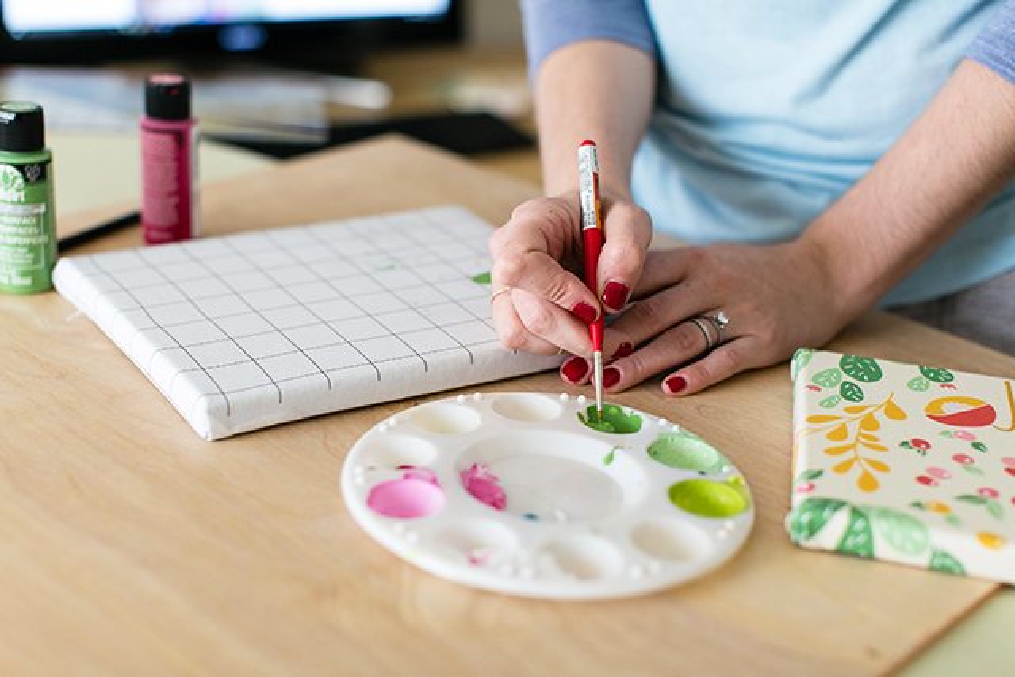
**Question:** please estimate depth for the pink paint bottle located at (168, 160)
**Answer:** 1.061 meters.

**Question:** Give me the range from the camera to the white plastic paint palette located at (547, 495).
**Answer:** 0.831 meters.

**Question:** Compute the depth of the canvas with grid lines located at (302, 316) in camera coordinates.
**Answer:** 0.959 meters.

**Question:** At what distance from the camera does the point at (292, 476) appear?
**Answer:** 0.842 meters.

